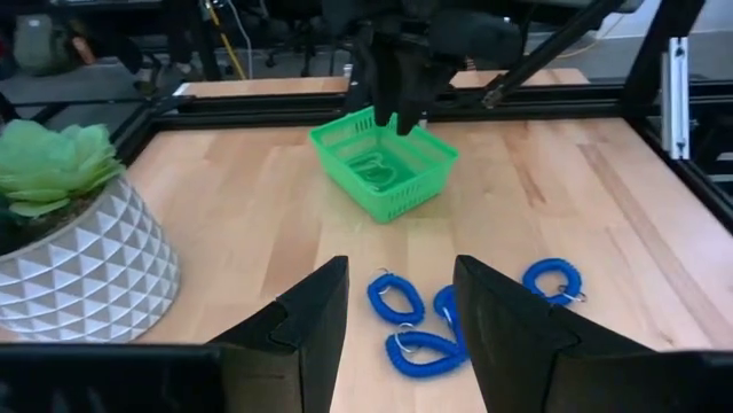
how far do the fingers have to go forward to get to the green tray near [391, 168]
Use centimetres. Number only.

37.1

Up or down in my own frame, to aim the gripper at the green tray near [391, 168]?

down

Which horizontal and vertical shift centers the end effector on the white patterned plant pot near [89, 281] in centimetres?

21.5 left, 8.5 down

